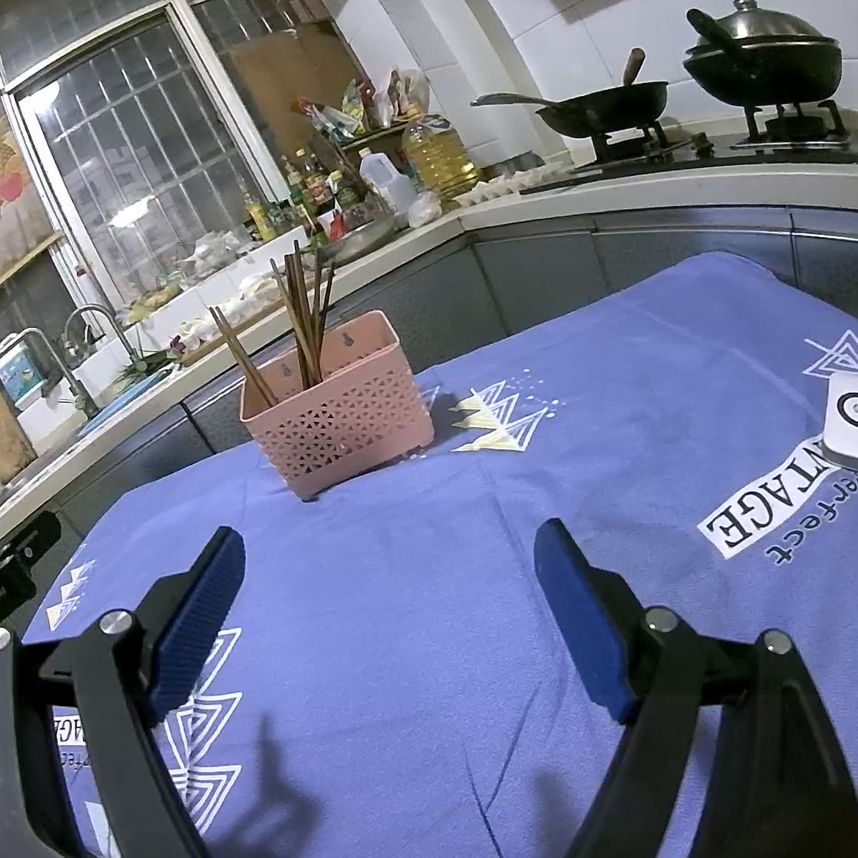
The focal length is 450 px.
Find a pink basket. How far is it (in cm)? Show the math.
Position in the image: (365, 415)
Edges: (256, 440), (411, 371)
Size in the image = sqrt((411 - 256)^2 + (440 - 371)^2) = 170 px
Real size: about 15.6 cm
Distance from the camera = focal length * real size / size in the image = 450 * 15.6 / 170 = 41.3 cm
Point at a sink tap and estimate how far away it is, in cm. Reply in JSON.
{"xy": [84, 401], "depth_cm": 105.9}
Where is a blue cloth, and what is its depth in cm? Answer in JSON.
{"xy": [390, 703], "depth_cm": 22.5}
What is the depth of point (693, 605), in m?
0.186
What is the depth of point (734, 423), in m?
0.264
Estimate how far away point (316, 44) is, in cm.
126.7
